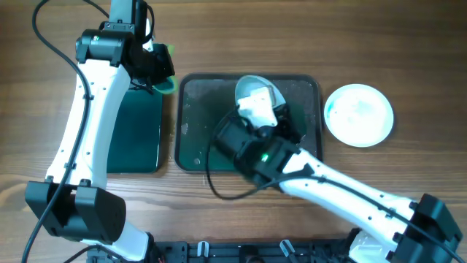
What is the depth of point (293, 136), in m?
0.65
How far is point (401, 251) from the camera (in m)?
0.40
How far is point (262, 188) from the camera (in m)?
0.54
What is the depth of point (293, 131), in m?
0.64
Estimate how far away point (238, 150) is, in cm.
57.0
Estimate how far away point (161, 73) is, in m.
0.66
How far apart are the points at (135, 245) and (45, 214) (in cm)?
24.1
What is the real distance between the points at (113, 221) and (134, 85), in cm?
30.4
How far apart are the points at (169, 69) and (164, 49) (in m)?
0.04
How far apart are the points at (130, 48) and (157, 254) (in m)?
0.46
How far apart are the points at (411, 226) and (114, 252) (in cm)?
48.9
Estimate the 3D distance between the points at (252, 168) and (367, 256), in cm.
27.3
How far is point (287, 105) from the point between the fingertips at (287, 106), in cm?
1.4
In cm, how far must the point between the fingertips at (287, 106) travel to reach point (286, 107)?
2.1
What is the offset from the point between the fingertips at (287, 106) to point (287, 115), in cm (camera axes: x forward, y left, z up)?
-9.9, 1.8, -2.6
